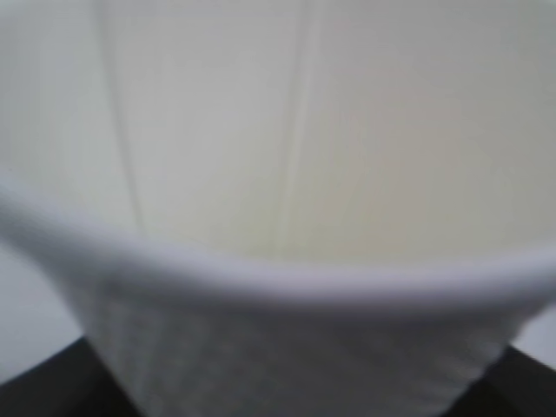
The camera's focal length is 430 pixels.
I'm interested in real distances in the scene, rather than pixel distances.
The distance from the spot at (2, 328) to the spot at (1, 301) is 6.7 centimeters.
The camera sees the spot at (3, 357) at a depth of 18.8 centimeters.
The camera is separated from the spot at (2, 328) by 19.8 centimeters.
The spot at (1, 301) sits 14.6 centimeters from the camera.
